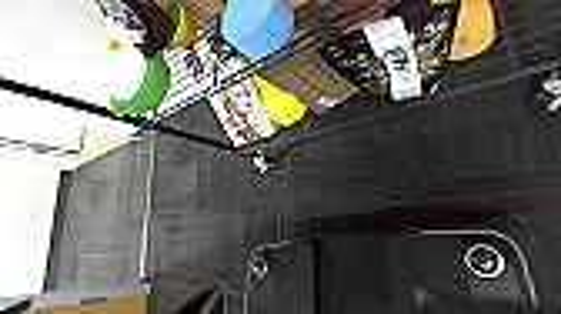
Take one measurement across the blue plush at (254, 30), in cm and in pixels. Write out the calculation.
True span ≈ 12.5 cm
Edges: (222, 30), (292, 30)
Span in the image = 292 - 222 = 70 px
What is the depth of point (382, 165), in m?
0.961
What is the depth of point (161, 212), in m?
1.757
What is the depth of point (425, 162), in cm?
88.1
